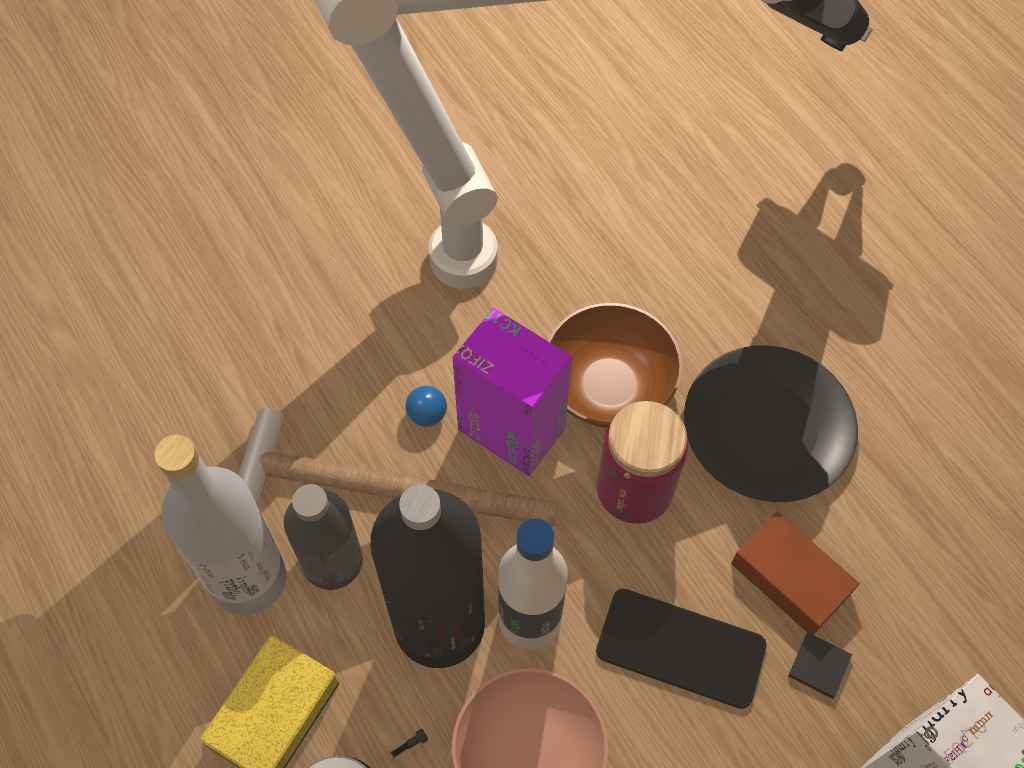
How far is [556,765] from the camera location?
1123 millimetres

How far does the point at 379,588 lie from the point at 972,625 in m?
0.573

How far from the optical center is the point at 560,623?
116.9 cm

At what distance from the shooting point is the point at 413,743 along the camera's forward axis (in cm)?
112.6

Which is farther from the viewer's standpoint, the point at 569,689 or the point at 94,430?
the point at 94,430

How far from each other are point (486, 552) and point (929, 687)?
1.437 feet

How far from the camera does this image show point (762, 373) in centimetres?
130.2

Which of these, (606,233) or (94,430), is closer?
(94,430)

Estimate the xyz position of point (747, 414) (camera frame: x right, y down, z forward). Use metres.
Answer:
(0.245, 0.032, 1.285)

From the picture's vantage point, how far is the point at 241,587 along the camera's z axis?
1.118 meters

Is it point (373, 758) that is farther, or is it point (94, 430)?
point (94, 430)

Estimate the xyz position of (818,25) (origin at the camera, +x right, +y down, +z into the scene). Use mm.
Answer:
(288, -337, 1161)

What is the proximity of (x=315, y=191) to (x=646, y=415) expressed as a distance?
50.9 centimetres

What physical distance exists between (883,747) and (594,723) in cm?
26.2

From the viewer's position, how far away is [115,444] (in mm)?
1270

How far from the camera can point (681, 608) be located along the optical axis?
118.6cm

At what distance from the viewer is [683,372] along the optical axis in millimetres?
1311
